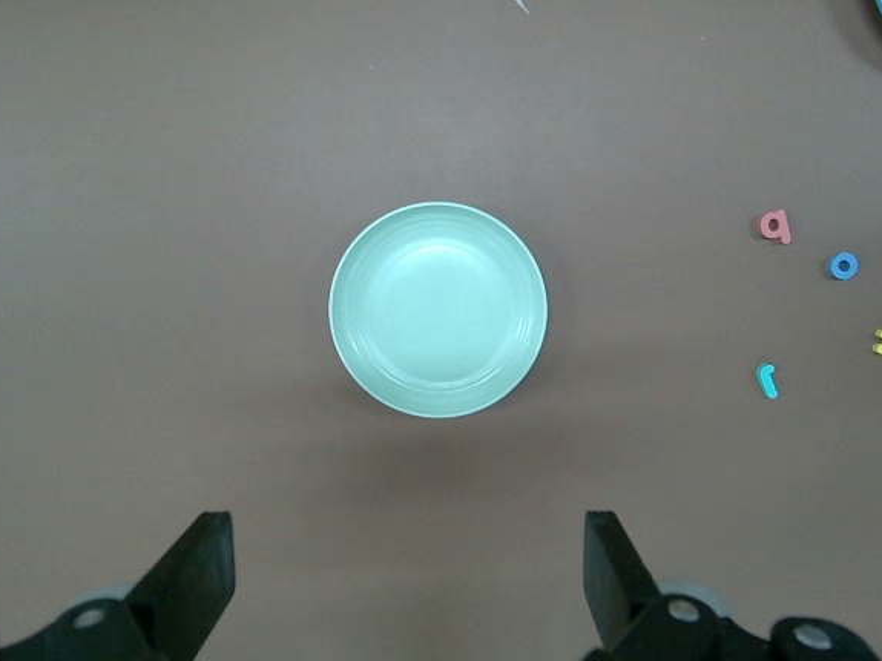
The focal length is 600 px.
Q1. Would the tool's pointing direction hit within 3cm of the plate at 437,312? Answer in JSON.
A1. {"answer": true}

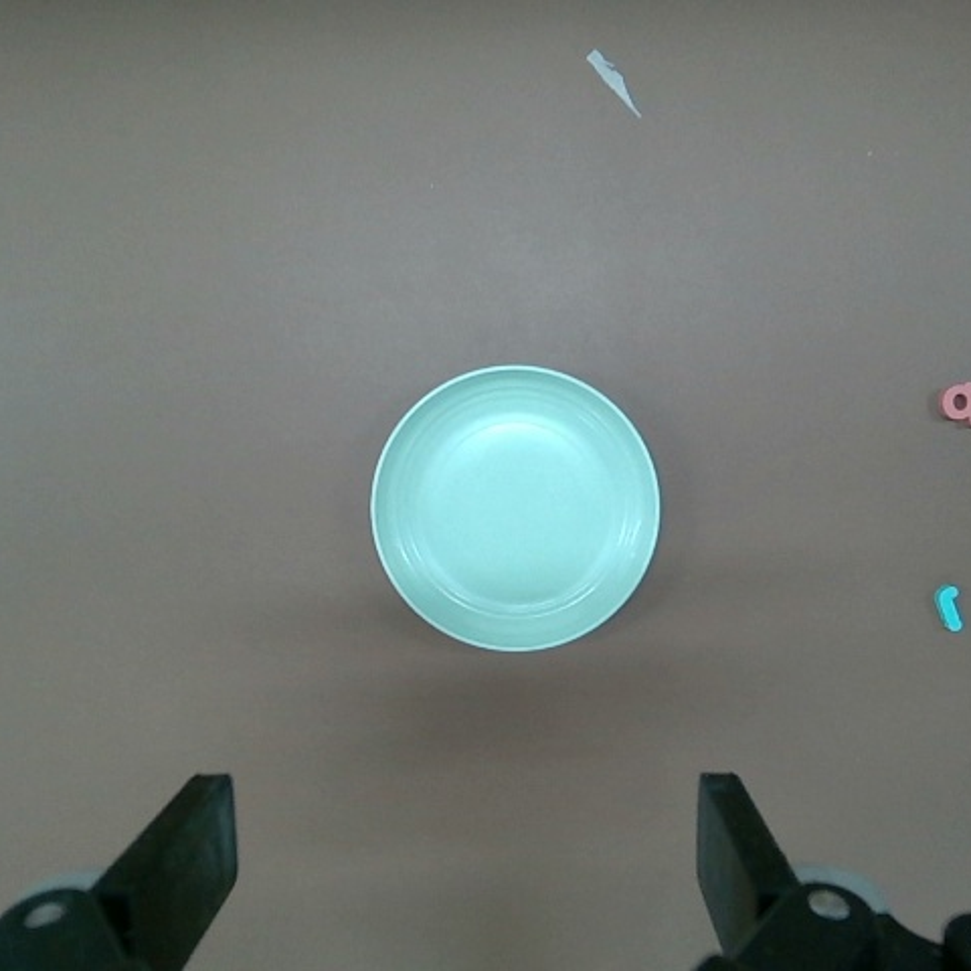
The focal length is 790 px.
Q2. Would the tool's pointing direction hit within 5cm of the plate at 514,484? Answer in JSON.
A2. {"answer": true}

